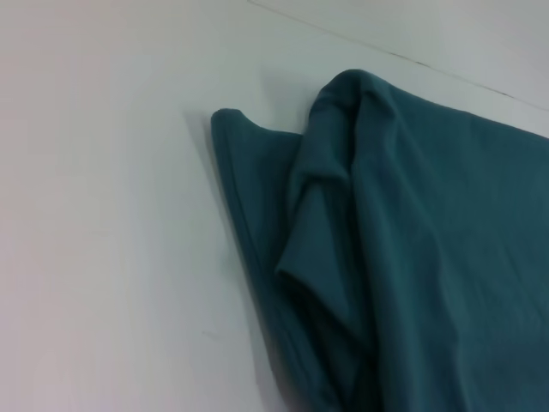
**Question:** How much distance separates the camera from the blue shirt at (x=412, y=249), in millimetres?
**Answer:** 263 mm

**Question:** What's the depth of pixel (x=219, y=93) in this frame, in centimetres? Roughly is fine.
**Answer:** 28 cm

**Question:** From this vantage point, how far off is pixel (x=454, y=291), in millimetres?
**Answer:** 276 mm

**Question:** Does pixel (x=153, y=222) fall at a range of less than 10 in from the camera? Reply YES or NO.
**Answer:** YES

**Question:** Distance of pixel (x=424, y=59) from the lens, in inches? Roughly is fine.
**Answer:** 17 in

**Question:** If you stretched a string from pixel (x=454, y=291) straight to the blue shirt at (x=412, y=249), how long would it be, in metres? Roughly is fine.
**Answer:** 0.04 m

